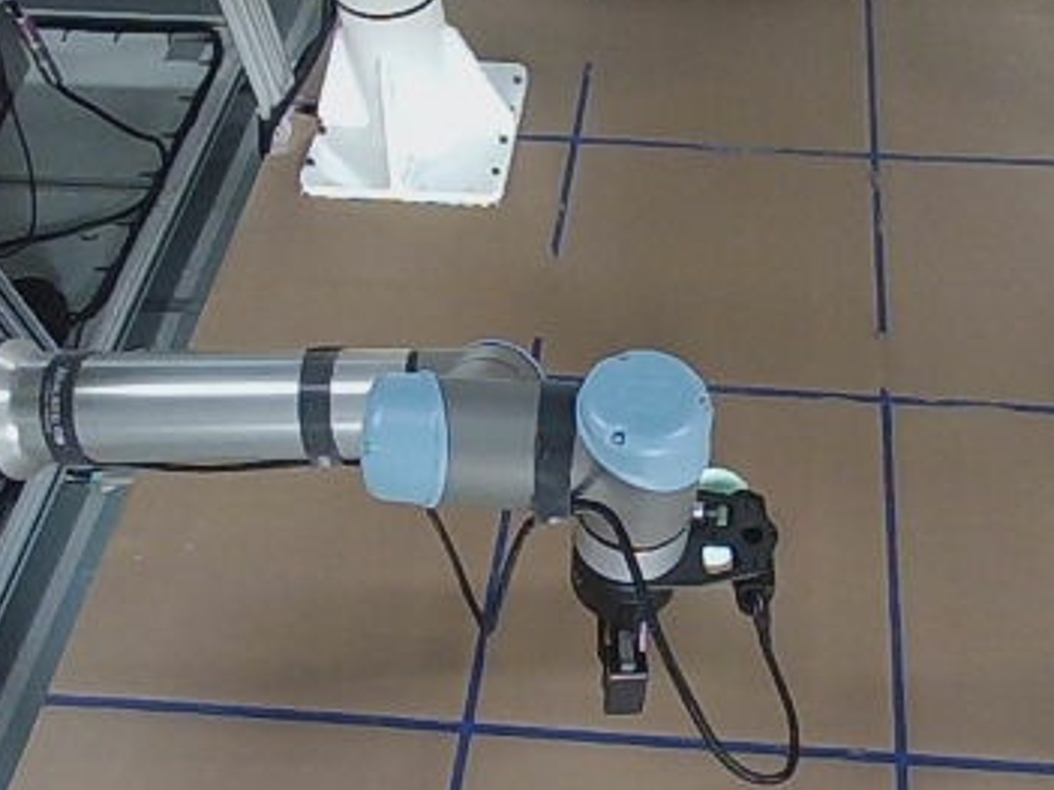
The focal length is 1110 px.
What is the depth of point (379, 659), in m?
1.062
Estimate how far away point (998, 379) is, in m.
1.257
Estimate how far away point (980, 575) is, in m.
1.118
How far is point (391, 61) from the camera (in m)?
1.319
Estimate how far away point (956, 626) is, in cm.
108.6
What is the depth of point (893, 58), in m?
1.588
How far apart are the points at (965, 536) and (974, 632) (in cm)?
10.7
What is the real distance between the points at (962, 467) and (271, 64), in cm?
97.5
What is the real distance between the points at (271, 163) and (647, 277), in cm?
53.0
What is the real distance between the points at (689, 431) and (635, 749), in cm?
50.6
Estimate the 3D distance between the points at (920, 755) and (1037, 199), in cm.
75.6
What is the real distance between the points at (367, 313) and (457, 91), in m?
0.320
